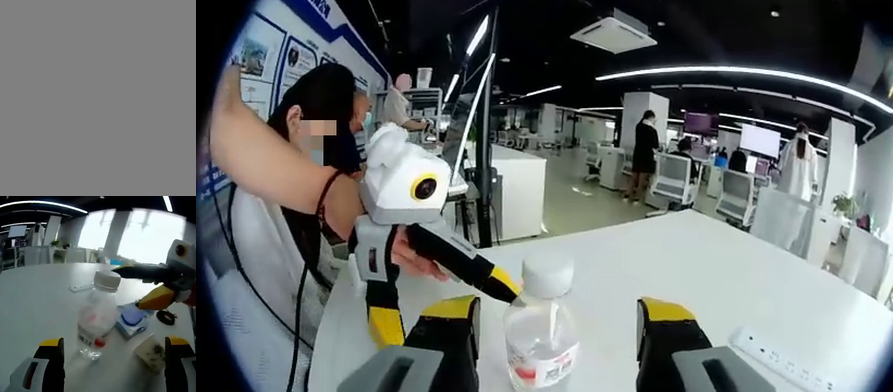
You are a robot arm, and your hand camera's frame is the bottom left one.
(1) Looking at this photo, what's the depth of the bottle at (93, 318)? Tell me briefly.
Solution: Somewhere near 12.0 centimeters.
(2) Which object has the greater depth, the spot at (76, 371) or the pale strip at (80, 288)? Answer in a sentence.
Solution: The pale strip at (80, 288) is further away.
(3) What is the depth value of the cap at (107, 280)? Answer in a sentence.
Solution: It's roughly 10.7 centimeters from the lens.
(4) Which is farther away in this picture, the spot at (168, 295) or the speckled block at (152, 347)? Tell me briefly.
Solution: The speckled block at (152, 347), I'd say.
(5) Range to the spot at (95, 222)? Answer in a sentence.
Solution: The depth is 310.9 centimeters.
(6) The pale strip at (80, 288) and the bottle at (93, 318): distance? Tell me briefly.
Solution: ~37.1 centimeters
